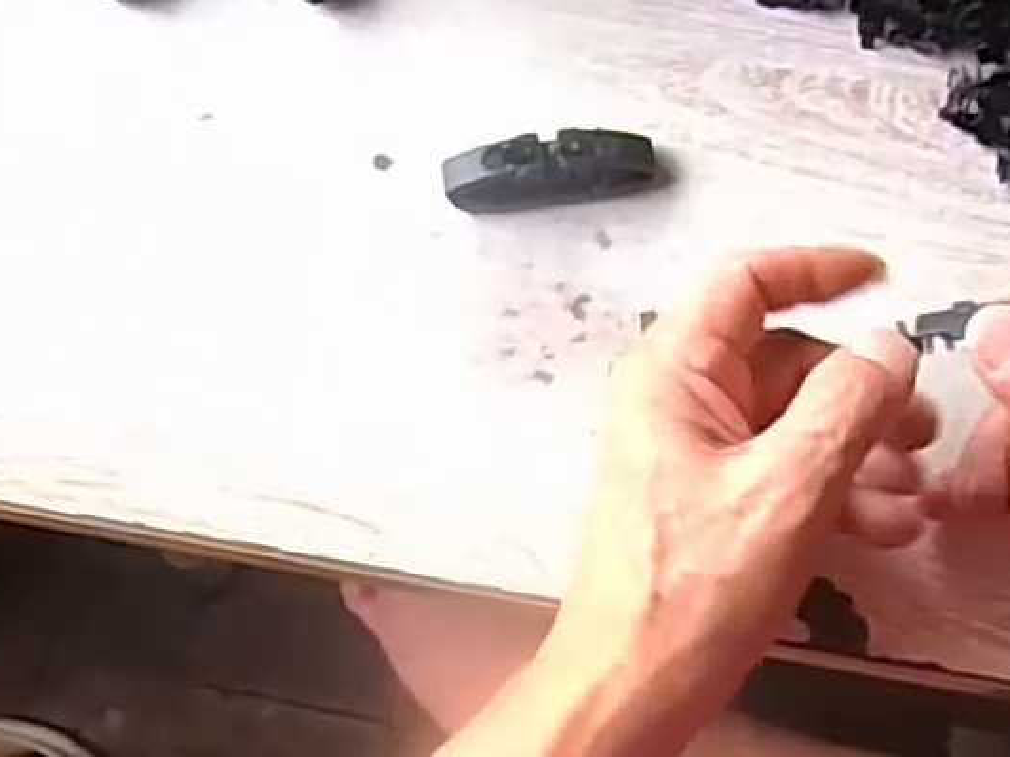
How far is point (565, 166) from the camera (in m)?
0.414
